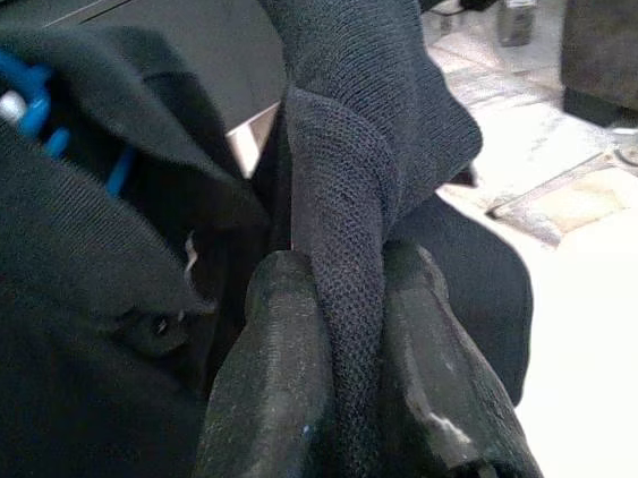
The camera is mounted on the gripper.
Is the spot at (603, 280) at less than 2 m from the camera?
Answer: Yes.
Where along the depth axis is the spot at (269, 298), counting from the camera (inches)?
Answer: Around 2.8 in.
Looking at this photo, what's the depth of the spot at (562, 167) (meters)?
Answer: Around 1.063 m.
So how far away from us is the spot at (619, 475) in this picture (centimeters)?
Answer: Around 69.2 cm.
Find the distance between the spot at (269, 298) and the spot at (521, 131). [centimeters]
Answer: Around 122.7 cm.
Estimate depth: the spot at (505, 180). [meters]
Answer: Around 1.058 m.
